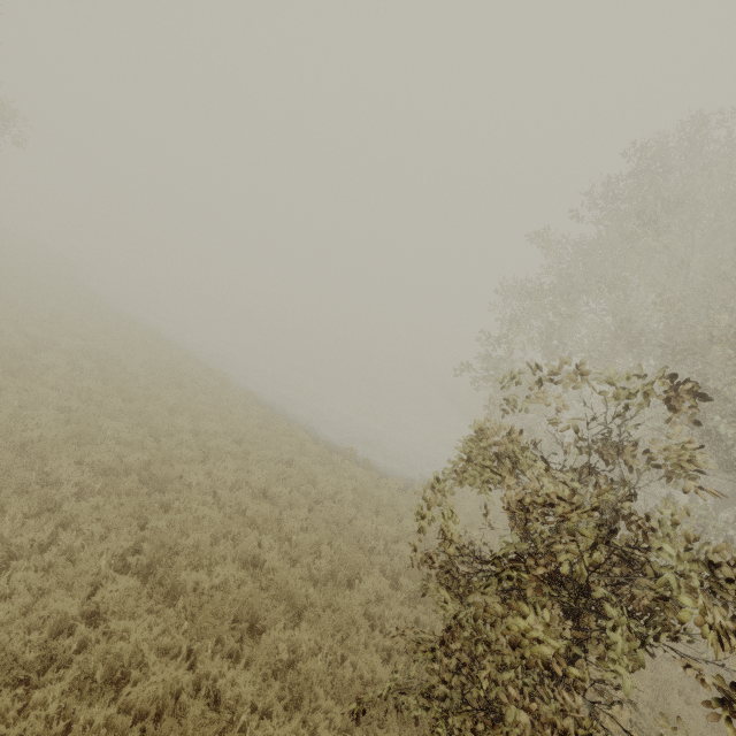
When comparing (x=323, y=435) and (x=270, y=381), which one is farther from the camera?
(x=270, y=381)

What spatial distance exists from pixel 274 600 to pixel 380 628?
2251 mm

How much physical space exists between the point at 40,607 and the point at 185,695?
7.74 ft

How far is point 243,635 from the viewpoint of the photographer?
6141 millimetres

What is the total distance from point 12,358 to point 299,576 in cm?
1172

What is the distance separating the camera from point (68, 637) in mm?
5164

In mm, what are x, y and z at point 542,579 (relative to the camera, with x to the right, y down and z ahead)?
(1372, 1662, 2898)

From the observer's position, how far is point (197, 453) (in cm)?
1027

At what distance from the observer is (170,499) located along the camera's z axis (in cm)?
824

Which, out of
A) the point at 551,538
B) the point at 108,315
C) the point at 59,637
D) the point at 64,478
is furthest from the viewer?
the point at 108,315

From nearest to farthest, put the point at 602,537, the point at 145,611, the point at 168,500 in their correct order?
1. the point at 602,537
2. the point at 145,611
3. the point at 168,500

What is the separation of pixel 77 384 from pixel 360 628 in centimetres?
1047

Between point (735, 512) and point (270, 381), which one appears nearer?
point (735, 512)

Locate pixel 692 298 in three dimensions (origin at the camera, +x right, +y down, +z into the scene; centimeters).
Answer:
(1008, -216, 1142)

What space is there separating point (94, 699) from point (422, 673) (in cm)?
491

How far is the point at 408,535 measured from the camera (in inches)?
425

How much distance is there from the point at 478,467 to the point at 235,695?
14.7 feet

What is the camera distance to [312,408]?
19.8m

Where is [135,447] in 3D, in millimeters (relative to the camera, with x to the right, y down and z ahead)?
(-6036, 2072, 9539)

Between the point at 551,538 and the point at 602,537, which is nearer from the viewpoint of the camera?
the point at 551,538

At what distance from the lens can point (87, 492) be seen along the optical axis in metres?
7.53
